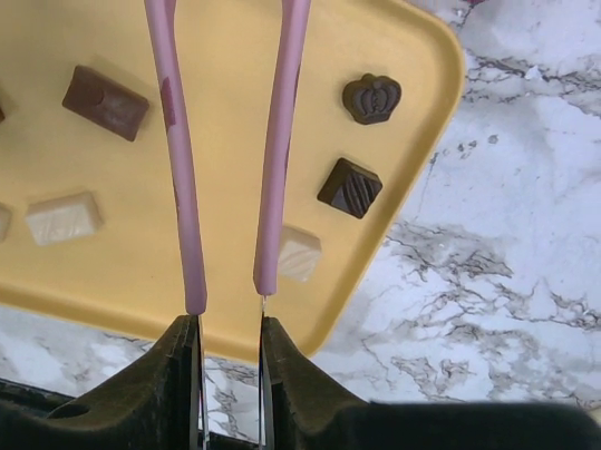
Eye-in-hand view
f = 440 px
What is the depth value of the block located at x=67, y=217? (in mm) Roughly 229 millimetres.
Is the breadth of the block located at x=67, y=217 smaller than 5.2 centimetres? Yes
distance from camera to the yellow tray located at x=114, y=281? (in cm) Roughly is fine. Its depth is about 27 centimetres.
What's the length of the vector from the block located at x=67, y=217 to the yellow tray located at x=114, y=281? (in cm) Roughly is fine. Roughly 5 centimetres.
